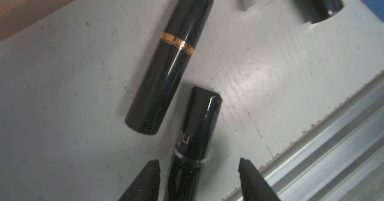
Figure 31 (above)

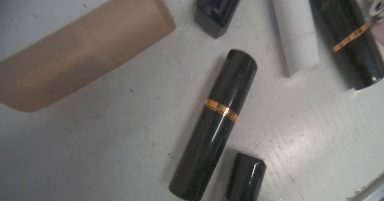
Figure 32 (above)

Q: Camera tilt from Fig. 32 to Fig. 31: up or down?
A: Down
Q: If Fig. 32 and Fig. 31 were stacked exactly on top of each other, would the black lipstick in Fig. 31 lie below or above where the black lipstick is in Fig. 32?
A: Above
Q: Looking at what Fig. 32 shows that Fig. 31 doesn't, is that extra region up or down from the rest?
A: Up
